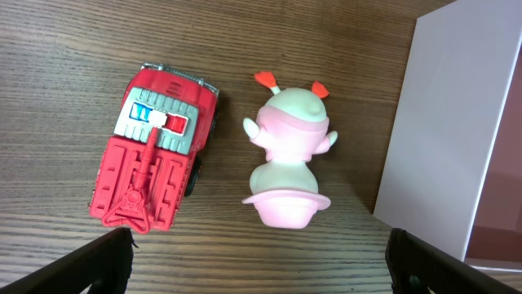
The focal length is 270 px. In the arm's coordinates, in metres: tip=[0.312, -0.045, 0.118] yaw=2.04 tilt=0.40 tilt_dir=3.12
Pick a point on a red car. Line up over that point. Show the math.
Red car: pixel (151, 162)
Spot straight below the gripper: (229, 171)
Offset right in the image ≈ -0.049 m
Offset up in the image ≈ 0.019 m
Image right, in the arm's axes = (cos(yaw), sin(yaw)) = (cos(2.04), sin(2.04)) = (-0.452, 0.892)
Image up, in the arm's axes = (-sin(yaw), cos(yaw)) = (-0.892, -0.452)
Move = offset right · image right + offset up · image up = -0.049 · (-0.452, 0.892) + 0.019 · (-0.892, -0.452) = (0.005, -0.052) m
New position = tip + move = (0.312, -0.045) + (0.005, -0.052) = (0.317, -0.097) m
Distance to move = √(0.005² + (-0.052)²) = 0.052 m
Lined up before the move (within 0.02 m)? 0.052 ≥ 0.02, so no
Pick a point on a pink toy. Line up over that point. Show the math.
Pink toy: pixel (287, 131)
Spot straight below the gripper: (229, 171)
Offset right in the image ≈ 0.037 m
Offset up in the image ≈ 0.036 m
Image right, in the arm's axes = (cos(yaw), sin(yaw)) = (cos(2.04), sin(2.04)) = (-0.452, 0.892)
Image up, in the arm's axes = (-sin(yaw), cos(yaw)) = (-0.892, -0.452)
Move = offset right · image right + offset up · image up = 0.037 · (-0.452, 0.892) + 0.036 · (-0.892, -0.452) = (-0.049, 0.017) m
New position = tip + move = (0.312, -0.045) + (-0.049, 0.017) = (0.263, -0.028) m
Distance to move = √((-0.049)² + 0.017²) = 0.052 m
Lined up before the move (within 0.02 m)? 0.052 ≥ 0.02, so no
